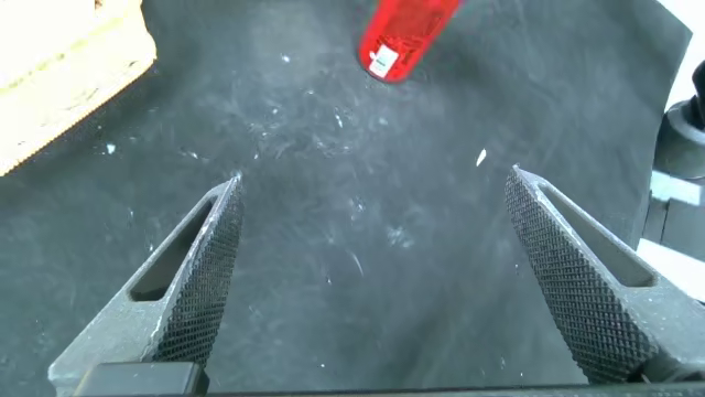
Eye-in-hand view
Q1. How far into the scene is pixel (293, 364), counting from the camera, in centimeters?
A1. Maybe 24.5 centimeters.

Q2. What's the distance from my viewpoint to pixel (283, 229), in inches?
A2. The camera is 10.8 inches from pixel (283, 229).

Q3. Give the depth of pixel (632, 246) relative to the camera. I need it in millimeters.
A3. Approximately 376 millimeters.

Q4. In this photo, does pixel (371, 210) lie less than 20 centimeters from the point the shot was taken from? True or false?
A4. false

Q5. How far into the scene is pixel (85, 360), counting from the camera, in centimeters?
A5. Roughly 6.5 centimeters.

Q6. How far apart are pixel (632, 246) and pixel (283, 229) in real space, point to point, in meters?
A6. I'd say 0.370 meters.

